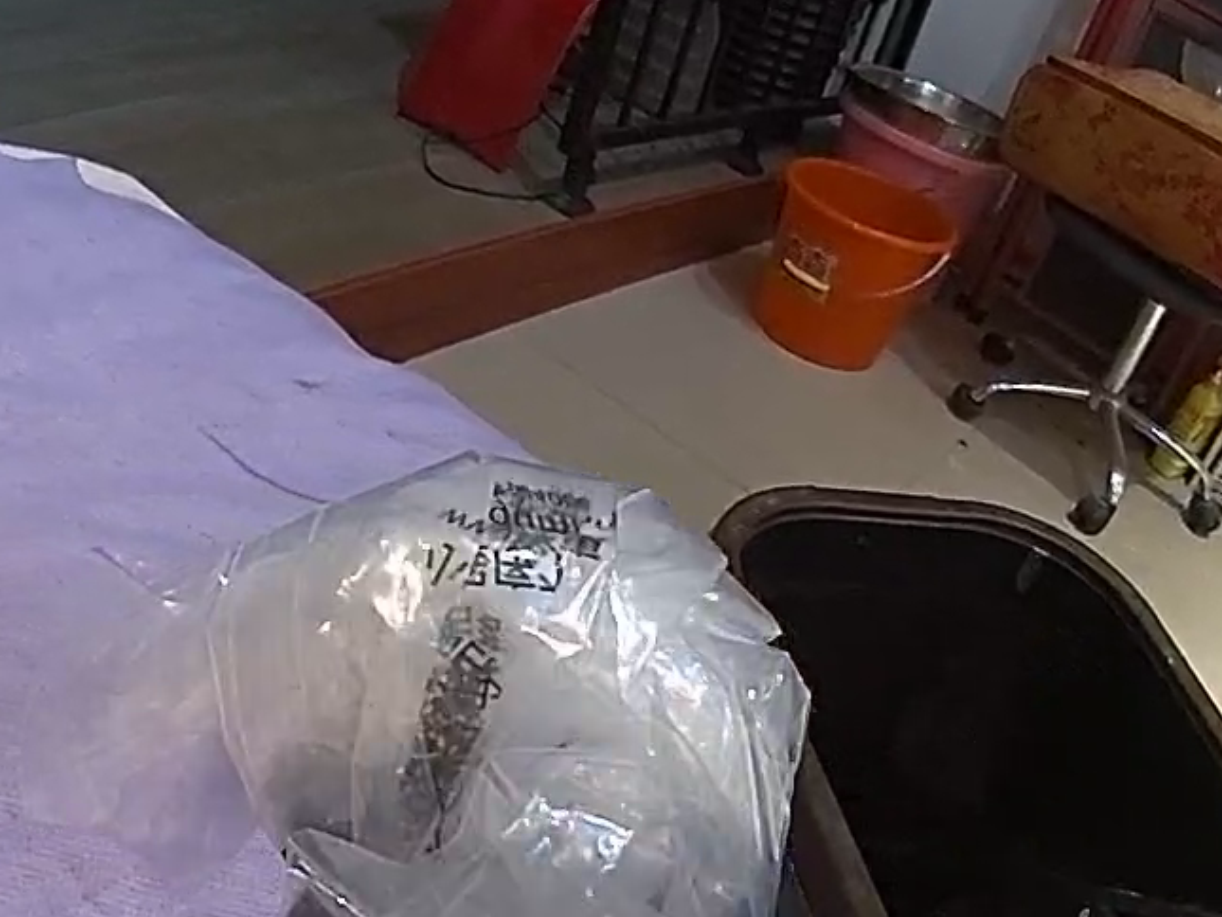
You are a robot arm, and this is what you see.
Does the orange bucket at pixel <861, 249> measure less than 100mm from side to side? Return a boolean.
False
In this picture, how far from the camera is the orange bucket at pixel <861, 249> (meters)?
About 1.660m.
